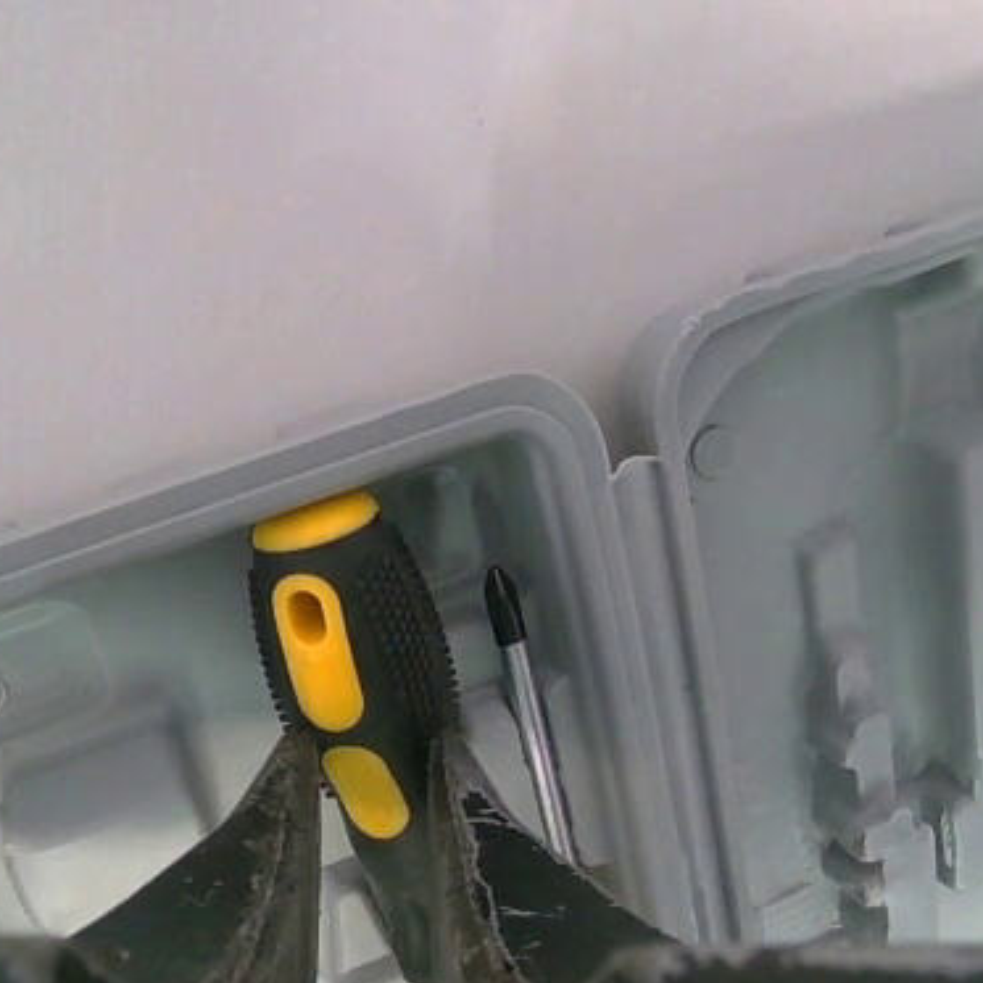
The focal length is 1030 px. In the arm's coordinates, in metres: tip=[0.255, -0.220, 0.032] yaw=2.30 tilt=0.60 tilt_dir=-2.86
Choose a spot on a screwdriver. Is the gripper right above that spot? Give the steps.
Screwdriver: at (338, 660)
Where the gripper would land: (374, 762)
Error right in the image ~ -0.008 m
Error up in the image ~ 0.020 m
Image right, in the arm's axes = (cos(yaw), sin(yaw)) = (cos(2.30), sin(2.30)) = (-0.666, 0.746)
Image up, in the arm's axes = (-sin(yaw), cos(yaw)) = (-0.746, -0.666)
Move = error right * image right + error up * image up = -0.008 * (-0.666, 0.746) + 0.020 * (-0.746, -0.666) = (-0.010, -0.019) m
New position = tip + move = (0.255, -0.220) + (-0.010, -0.019) = (0.245, -0.239) m
Distance to move = sqrt((-0.010)**2 + (-0.019)**2) = 0.021 m
Lined up (within 0.02 m)? 0.021 >= 0.02, so no
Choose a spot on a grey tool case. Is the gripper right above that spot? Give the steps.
Grey tool case: at (40, 691)
Where the gripper would land: (374, 762)
Error right in the image ~ -0.046 m
Error up in the image ~ 0.010 m
Image right, in the arm's axes = (cos(yaw), sin(yaw)) = (cos(2.30), sin(2.30)) = (-0.666, 0.746)
Image up, in the arm's axes = (-sin(yaw), cos(yaw)) = (-0.746, -0.666)
Move = error right * image right + error up * image up = -0.046 * (-0.666, 0.746) + 0.010 * (-0.746, -0.666) = (0.023, -0.041) m
New position = tip + move = (0.255, -0.220) + (0.023, -0.041) = (0.278, -0.261) m
Distance to move = sqrt(0.023**2 + (-0.041)**2) = 0.047 m
Lined up (within 0.02 m)? 0.047 >= 0.02, so no
